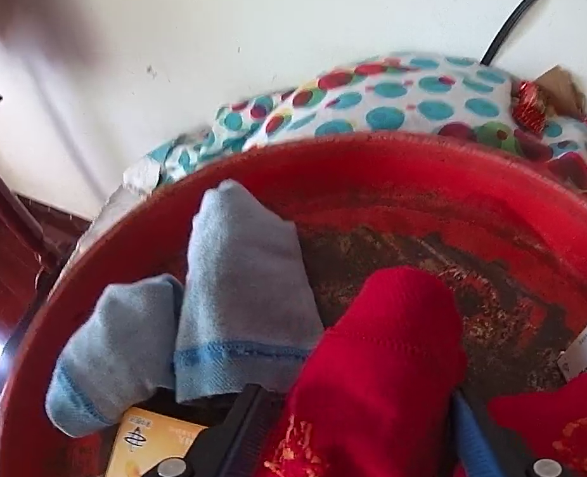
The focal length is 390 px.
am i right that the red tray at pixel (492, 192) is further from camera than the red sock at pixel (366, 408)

yes

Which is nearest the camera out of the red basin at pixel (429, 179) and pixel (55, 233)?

the red basin at pixel (429, 179)

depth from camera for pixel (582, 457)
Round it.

approx. 7 centimetres

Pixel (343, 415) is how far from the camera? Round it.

approx. 10 centimetres

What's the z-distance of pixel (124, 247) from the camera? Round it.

approx. 20 centimetres

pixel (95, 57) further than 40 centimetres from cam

yes

